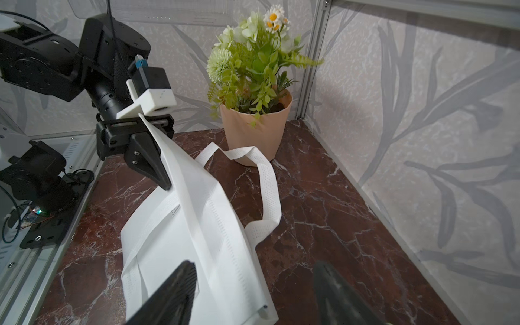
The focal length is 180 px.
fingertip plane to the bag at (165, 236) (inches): 5
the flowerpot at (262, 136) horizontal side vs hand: right
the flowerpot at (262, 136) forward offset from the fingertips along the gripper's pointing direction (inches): 15
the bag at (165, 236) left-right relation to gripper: left
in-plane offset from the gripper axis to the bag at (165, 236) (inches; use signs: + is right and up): (-5, -4)
